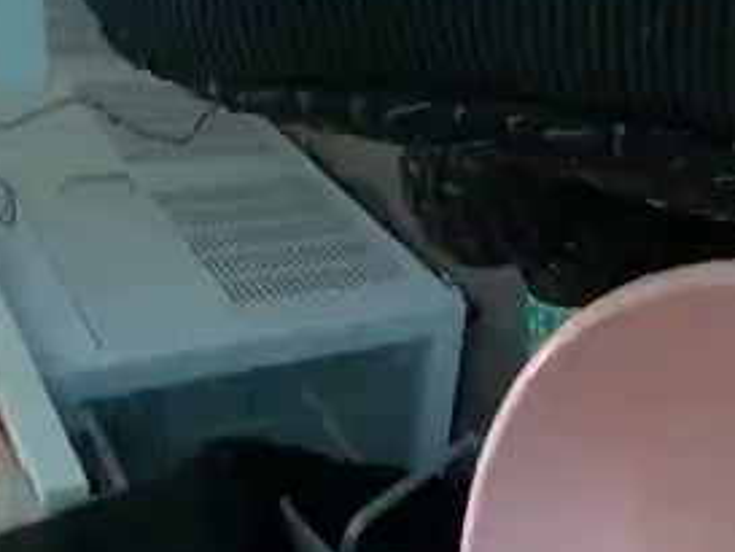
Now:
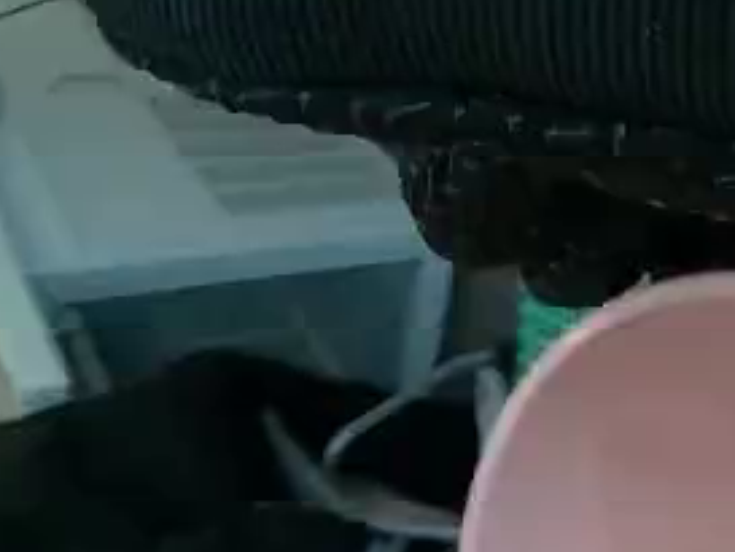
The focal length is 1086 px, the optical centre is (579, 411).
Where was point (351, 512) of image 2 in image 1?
out of view
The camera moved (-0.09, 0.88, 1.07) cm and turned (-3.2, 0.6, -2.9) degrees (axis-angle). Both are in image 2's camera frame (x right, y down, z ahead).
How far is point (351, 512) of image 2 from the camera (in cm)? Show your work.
In image 1: out of view, so can't triangulate
Depth by eye ≈ 83.8 cm
